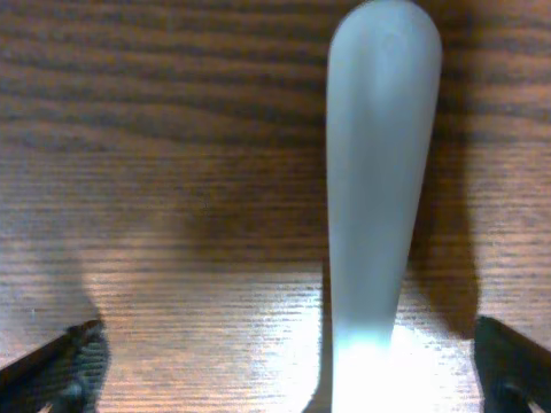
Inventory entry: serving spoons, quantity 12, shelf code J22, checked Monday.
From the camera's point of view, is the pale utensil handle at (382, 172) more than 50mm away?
Yes.
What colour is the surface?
The surface is dark brown.
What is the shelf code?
The shelf code is J22.
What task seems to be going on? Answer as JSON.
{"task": "reaching towards a utensil-like object, perhaps to pick it up"}
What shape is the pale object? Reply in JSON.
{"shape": "long and narrow with a rounded, wider end"}
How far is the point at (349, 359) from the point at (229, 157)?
My estimate is 57mm.
